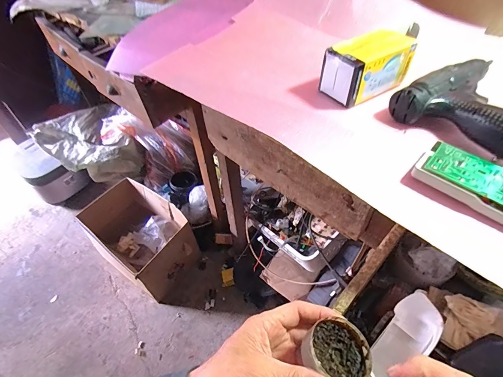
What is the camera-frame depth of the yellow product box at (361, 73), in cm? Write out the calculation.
Opposite edges: (318, 86), (416, 46)
True size parallel to the image plane ≈ 15.7 cm
Size in the image = sqrt((416 - 318)^2 + (86 - 46)^2) = 106 px
Focal length ≈ 290 px
Distance = focal length * true size / size in the image = 290 * 15.7 / 106 = 43.0 cm
